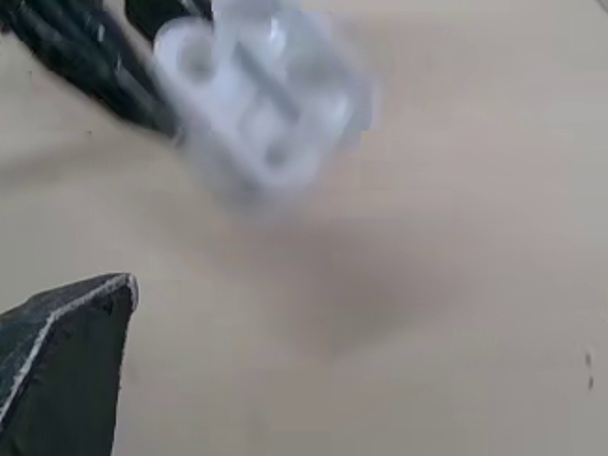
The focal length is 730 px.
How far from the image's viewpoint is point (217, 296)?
219 millimetres

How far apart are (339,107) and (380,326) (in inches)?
3.02

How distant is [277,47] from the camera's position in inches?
6.93

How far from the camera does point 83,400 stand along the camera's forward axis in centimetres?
8.3

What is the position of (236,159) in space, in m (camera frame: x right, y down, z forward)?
(-0.015, -0.016, 0.170)

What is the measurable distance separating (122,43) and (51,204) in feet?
0.231

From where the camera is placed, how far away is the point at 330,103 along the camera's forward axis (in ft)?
0.566

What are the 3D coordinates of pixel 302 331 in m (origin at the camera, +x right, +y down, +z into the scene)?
(0.000, 0.031, 0.216)

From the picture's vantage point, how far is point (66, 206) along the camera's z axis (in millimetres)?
230

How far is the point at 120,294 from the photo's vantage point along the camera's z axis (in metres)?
0.097

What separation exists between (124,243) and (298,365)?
65mm

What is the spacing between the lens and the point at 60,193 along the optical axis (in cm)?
23.3

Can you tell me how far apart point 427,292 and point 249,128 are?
8.9 cm

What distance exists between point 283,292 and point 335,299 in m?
0.016

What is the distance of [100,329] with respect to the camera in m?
0.090

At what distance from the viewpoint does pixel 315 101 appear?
172 millimetres

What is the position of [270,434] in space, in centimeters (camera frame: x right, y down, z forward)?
(-0.9, 5.5, 19.6)
